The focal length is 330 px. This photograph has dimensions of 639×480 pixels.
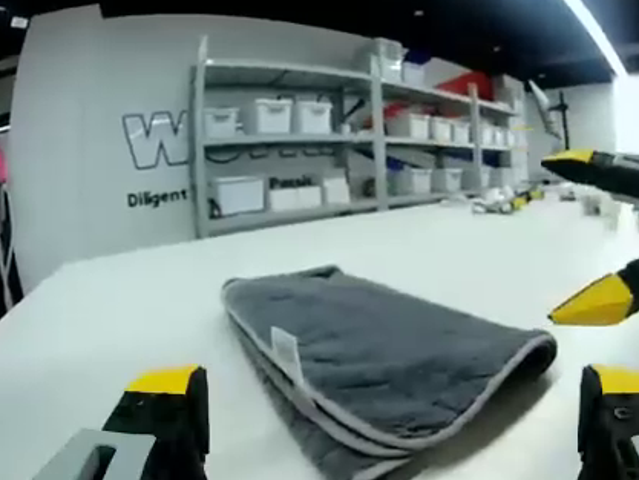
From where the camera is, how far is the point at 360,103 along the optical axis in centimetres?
324.5

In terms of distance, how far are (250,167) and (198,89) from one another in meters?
0.98

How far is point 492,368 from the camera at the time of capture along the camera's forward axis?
163 millimetres

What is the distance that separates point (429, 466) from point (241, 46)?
3.23 meters

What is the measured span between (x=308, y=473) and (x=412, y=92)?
3.39 m

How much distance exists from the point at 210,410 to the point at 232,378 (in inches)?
1.84

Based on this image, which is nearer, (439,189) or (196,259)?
(196,259)

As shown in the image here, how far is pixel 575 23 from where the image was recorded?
7.904 feet

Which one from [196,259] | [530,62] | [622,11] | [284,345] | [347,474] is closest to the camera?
[347,474]

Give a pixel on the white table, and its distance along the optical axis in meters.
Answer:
(121, 305), 0.454 meters

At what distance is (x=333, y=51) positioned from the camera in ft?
10.12

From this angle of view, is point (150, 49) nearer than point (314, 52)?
Yes

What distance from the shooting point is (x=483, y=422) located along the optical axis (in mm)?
163

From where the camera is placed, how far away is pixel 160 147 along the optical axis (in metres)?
2.39

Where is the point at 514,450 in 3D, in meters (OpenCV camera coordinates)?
(0.102, 0.123, 0.132)

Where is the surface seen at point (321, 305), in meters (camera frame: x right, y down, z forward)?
(0.000, 0.068, 0.334)

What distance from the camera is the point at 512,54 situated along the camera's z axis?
11.699 feet

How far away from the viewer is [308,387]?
0.20 m
